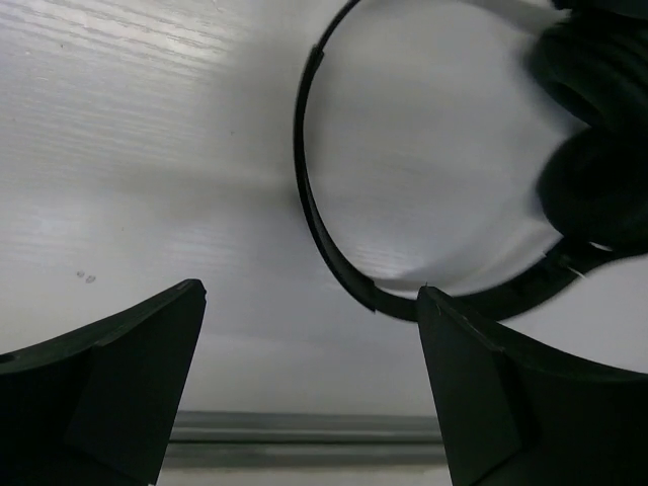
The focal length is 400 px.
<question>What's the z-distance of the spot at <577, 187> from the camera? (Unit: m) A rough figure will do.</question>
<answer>0.19 metres or so.</answer>
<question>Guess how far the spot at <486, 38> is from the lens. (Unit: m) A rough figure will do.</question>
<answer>Estimated at 0.19 metres.</answer>
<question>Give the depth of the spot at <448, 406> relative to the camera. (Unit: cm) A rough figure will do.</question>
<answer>11 centimetres or so.</answer>
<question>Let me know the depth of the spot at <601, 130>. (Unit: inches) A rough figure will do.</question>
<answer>Depth: 7 inches.</answer>
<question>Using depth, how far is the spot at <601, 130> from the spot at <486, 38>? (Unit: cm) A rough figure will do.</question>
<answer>I get 7 centimetres.</answer>
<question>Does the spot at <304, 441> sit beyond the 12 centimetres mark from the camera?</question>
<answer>Yes</answer>
